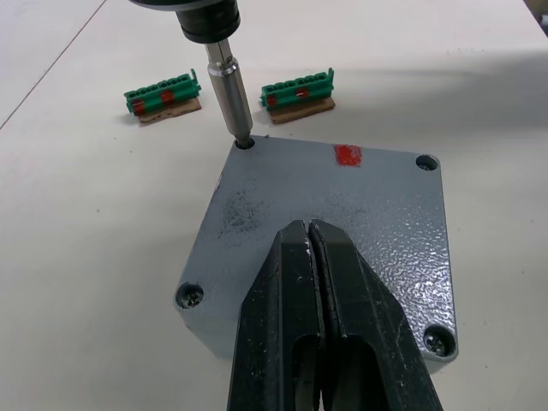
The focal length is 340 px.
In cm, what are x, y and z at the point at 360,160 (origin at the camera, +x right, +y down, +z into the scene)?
(3.2, -1.5, 12.5)

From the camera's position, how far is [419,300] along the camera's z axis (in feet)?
0.296

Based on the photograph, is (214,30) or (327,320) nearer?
(327,320)

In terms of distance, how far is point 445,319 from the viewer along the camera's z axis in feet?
0.286

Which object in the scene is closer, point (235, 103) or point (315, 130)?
point (235, 103)

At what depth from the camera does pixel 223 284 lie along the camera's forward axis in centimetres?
9.5

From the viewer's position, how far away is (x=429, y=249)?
10.1 centimetres

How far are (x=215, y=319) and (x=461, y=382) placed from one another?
0.086 m

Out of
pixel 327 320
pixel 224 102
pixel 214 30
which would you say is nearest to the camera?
pixel 327 320

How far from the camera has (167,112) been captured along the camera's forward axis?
217mm

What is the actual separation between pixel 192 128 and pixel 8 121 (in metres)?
0.128

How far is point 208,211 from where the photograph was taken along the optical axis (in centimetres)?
11.3

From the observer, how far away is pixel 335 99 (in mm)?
225

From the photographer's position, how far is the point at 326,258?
75 millimetres

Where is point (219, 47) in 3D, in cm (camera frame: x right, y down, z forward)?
(-1.6, -4.4, 9.6)

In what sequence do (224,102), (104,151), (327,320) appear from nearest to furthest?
(327,320) < (224,102) < (104,151)

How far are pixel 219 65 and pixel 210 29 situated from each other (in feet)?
0.054

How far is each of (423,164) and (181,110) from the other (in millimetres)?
157

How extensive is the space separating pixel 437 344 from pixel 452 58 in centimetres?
22.8

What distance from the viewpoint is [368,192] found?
11.5 cm

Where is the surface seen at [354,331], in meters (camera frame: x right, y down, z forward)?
(0.014, 0.022, 0.057)

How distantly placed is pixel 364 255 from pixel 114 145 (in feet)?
0.568

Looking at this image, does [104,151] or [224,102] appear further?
[104,151]
